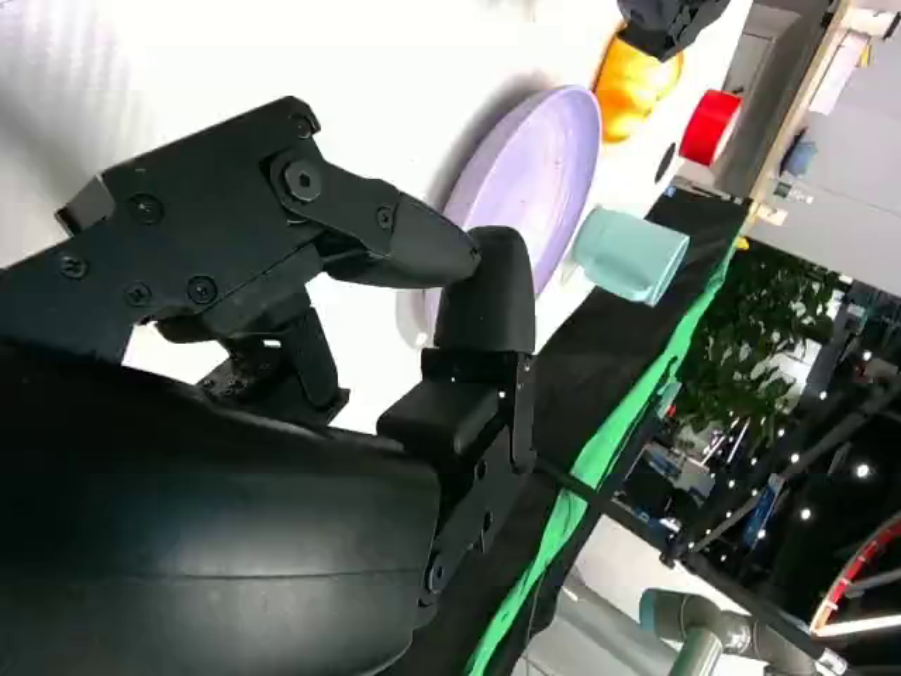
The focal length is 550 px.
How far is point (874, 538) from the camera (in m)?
4.583
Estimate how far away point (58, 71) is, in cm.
13.6
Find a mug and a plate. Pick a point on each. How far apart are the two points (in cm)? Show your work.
Mug: pixel (629, 254), depth ≈ 53.3 cm
Plate: pixel (528, 169), depth ≈ 37.6 cm
Difference in the image plane ≈ 12.4 cm
Depth difference = 53.3 - 37.6 = 15.7 cm
Distance = √(difference in the image plane² + depth difference²) = √(12.4² + 15.7²) = 20.0 cm
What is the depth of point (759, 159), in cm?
219.6
